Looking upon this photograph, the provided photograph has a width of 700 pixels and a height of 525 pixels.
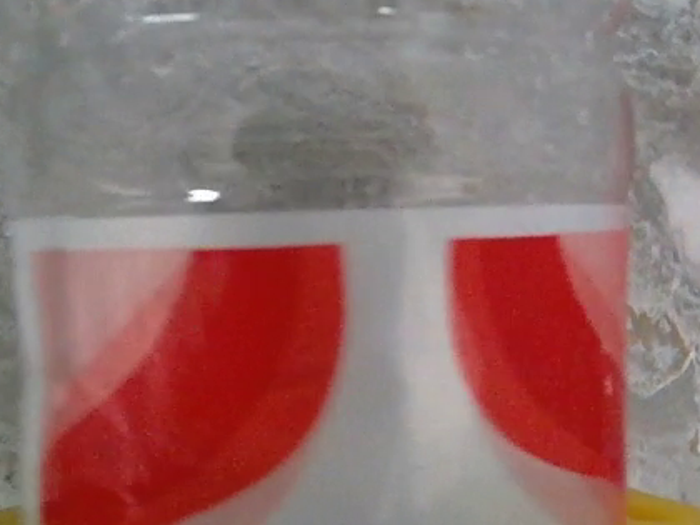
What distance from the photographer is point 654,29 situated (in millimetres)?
122

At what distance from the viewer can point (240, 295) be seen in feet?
0.17

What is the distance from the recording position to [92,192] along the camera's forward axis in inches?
4.01

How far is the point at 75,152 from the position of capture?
101mm

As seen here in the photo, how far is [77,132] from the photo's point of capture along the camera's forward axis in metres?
0.10

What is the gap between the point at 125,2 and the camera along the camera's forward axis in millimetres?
101

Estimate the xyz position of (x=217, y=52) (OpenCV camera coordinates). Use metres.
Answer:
(-0.021, -0.034, 0.105)

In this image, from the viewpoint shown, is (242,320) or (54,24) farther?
(54,24)

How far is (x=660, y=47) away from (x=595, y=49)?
0.01 m

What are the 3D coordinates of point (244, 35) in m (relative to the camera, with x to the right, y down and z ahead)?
(-0.017, -0.037, 0.106)

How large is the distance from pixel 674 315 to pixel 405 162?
6.1 centimetres

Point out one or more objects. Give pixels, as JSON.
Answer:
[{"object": "clear red-labelled bottle", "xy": [320, 422]}]

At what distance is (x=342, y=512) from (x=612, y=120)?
9.6cm

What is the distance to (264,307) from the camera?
52 mm

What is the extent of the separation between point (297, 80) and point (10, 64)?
0.04 m

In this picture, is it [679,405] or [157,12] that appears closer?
[157,12]

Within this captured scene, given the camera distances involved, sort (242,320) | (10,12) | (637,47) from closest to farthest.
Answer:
1. (242,320)
2. (10,12)
3. (637,47)

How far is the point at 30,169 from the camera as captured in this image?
99 mm
